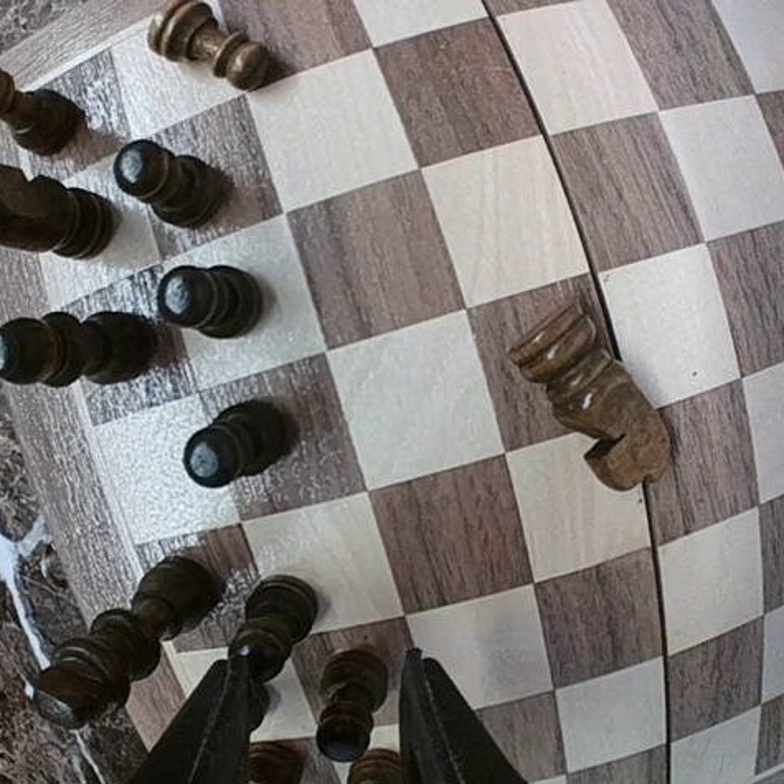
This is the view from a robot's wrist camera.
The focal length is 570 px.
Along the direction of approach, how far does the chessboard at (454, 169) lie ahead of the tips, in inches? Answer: 2.2 inches
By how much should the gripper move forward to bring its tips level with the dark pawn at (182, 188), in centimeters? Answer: 5.2 centimeters
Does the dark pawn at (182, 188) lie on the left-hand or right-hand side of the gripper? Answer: left
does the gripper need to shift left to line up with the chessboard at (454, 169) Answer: no
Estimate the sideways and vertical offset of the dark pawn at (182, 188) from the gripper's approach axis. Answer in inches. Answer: 1.1 inches to the left / 3.1 inches up
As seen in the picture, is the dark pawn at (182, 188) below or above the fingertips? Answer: above
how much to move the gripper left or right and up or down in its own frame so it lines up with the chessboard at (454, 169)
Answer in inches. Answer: 1.0 inches to the right / 3.3 inches up
